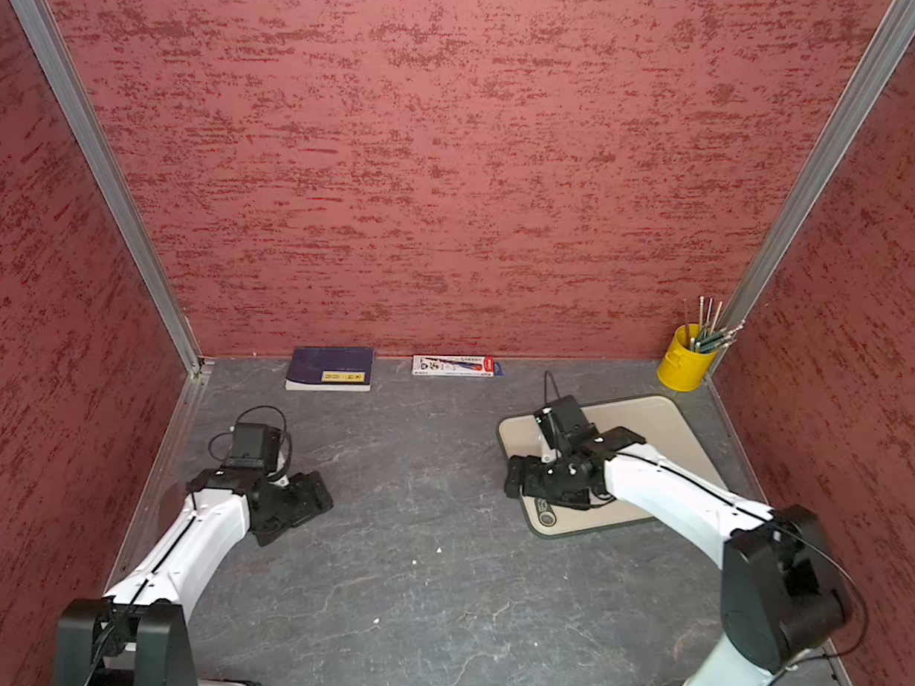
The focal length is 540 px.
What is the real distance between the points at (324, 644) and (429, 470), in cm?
36.3
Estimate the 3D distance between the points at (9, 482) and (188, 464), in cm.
35.6
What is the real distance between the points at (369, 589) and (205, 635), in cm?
26.3
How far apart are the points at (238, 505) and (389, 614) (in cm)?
38.7
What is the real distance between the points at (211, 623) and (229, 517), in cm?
37.9
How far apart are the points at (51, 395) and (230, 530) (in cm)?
43.5
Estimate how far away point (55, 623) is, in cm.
81.4
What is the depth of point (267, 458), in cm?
72.4
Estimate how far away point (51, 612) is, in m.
0.812
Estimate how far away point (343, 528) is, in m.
0.965
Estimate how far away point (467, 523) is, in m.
0.975
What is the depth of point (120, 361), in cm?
97.9
